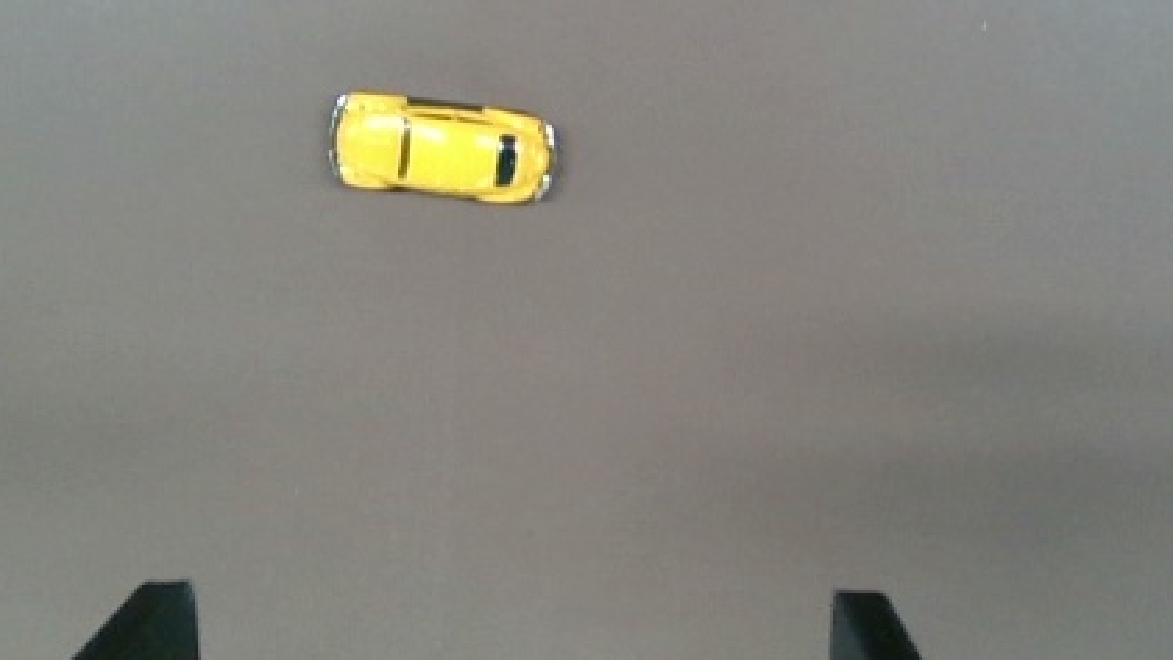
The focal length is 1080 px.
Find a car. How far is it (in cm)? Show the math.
Position in the image: (444, 146)
Edges: (329, 136), (556, 161)
Size in the image = sqrt((556 - 329)**2 + (161 - 136)**2) = 228 px
Real size ~ 11.1 cm
Distance = focal length * real size / size in the image = 1080 * 11.1 / 228 = 52.6 cm
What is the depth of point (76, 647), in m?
0.594
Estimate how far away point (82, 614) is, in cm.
59.1
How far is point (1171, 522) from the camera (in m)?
0.586
